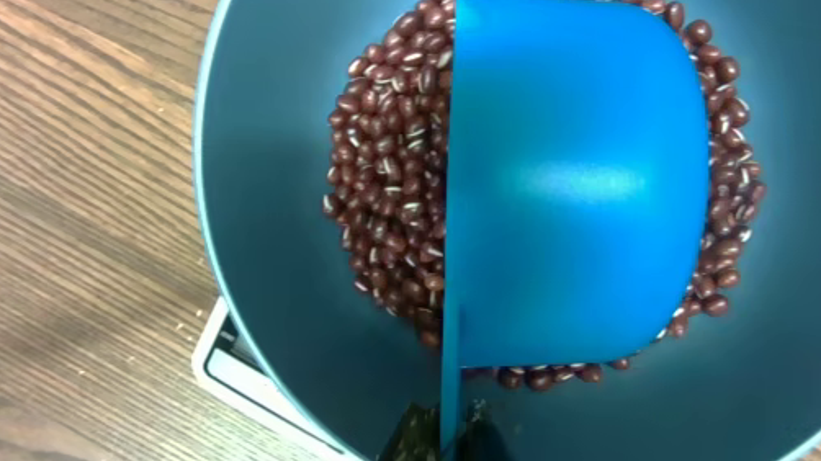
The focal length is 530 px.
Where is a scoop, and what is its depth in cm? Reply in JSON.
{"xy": [581, 152], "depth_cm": 9.7}
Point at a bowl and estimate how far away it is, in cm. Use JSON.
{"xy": [638, 447], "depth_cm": 13.8}
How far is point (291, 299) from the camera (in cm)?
13.6
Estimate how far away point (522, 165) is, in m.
0.096
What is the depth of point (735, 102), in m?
0.159
